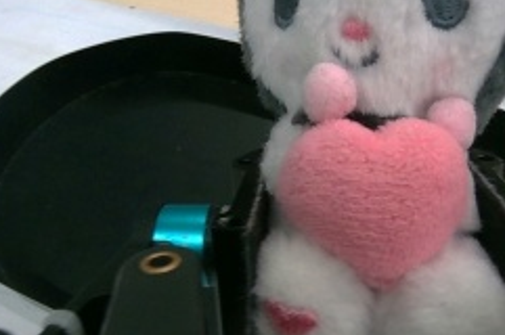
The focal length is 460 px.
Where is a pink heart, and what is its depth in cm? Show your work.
Position in the image: (374, 191)
Opposite edges: (308, 130), (449, 239)
Size in pixels = sqrt((449 - 308)^2 + (239 - 130)^2) = 178 px
True size ≈ 2.9 cm
Distance from the camera = focal length * true size / size in pixels = 460 * 2.9 / 178 = 7.5 cm
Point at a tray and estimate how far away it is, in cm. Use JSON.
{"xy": [68, 191], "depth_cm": 23.0}
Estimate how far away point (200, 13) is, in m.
0.34
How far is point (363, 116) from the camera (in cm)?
7.9
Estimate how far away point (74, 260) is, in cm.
20.7
